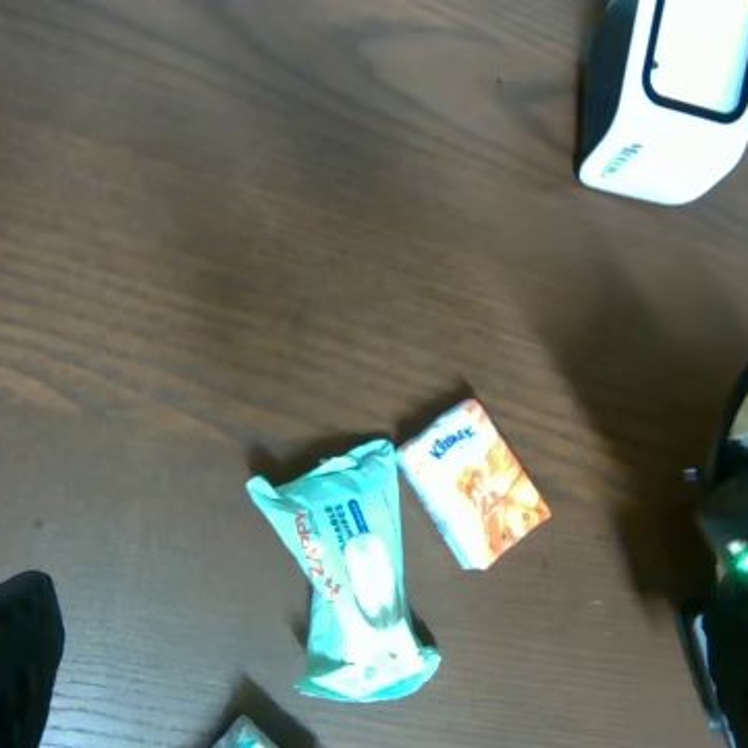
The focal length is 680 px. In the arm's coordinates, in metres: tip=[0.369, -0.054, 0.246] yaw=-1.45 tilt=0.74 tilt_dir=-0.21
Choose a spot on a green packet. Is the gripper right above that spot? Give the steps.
Green packet: pixel (333, 512)
Where the gripper would land: (225, 556)
Error right in the image ~ 0.045 m
Error up in the image ~ 0.022 m
Image right, in the arm's axes = (cos(yaw), sin(yaw)) = (cos(-1.45), sin(-1.45)) = (0.121, -0.993)
Image up, in the arm's axes = (-sin(yaw), cos(yaw)) = (0.993, 0.121)
Move = error right * image right + error up * image up = 0.045 * (0.121, -0.993) + 0.022 * (0.993, 0.121) = (0.027, -0.042) m
New position = tip + move = (0.369, -0.054) + (0.027, -0.042) = (0.396, -0.096) m
Distance to move = sqrt(0.027**2 + (-0.042)**2) = 0.050 m
Lined up (within 0.02 m)? 0.050 >= 0.02, so no
